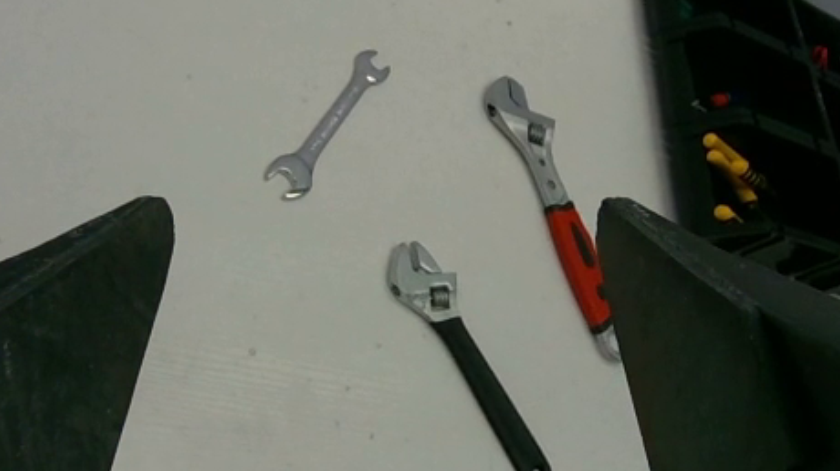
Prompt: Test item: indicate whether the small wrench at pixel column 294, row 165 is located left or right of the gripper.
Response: Left.

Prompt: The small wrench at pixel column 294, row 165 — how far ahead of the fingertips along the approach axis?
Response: 21.5 centimetres.

